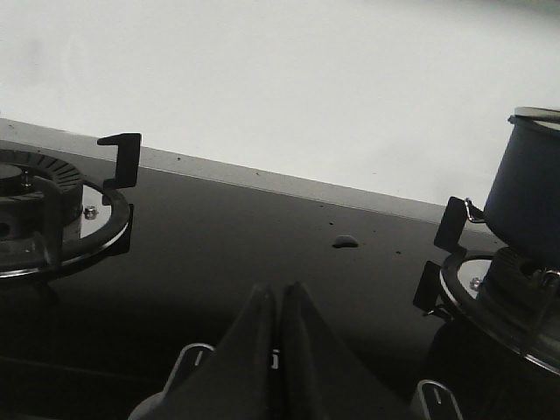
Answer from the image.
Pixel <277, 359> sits 4.2 inches from the camera.
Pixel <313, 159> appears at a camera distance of 22.5 inches.
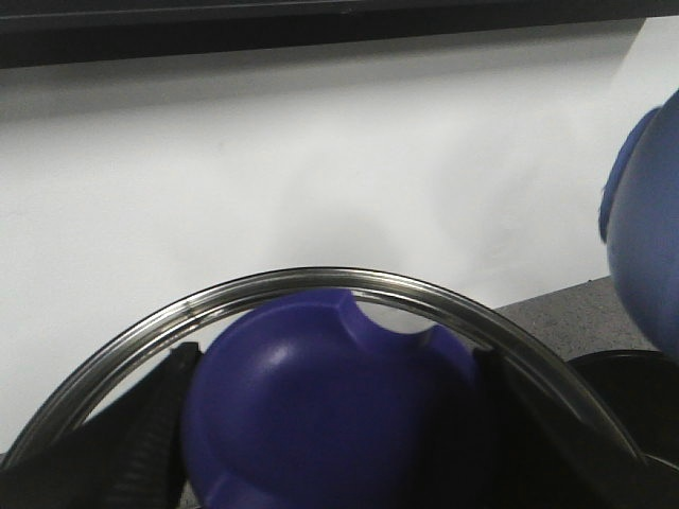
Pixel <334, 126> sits 14.9 inches from the camera.
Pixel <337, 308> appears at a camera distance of 4.7 inches.
